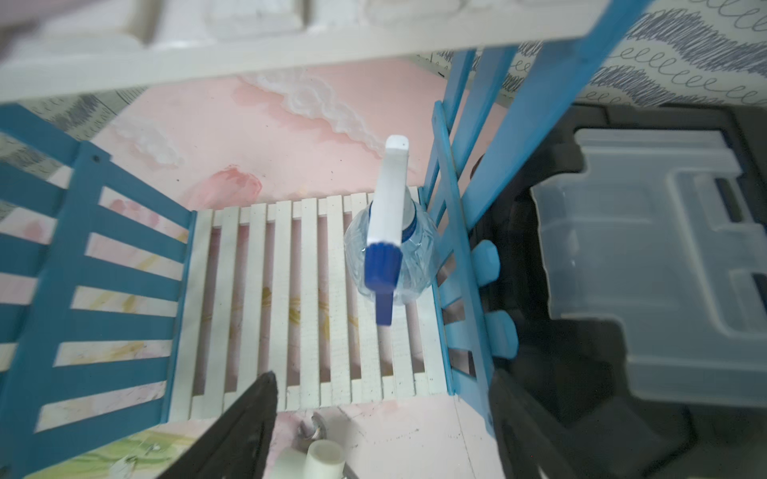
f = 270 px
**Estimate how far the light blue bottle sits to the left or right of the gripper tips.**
Right 0.003 meters

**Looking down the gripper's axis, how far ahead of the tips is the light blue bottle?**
0.032 meters

